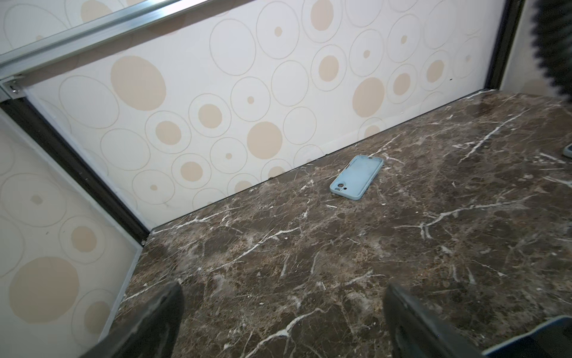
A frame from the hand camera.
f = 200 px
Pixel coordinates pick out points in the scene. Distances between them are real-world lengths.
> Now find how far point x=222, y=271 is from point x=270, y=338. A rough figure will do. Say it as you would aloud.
Fifteen centimetres.
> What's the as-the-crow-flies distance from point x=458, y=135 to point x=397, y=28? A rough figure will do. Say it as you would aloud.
Thirty centimetres.
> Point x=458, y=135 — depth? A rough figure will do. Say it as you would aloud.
Forty-nine centimetres.
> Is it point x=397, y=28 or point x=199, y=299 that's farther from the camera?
Point x=397, y=28.
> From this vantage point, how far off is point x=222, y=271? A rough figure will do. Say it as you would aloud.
Thirty-nine centimetres.
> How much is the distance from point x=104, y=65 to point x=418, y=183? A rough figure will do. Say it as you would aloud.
Sixty-nine centimetres.
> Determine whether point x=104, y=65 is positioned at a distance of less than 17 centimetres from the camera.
No.
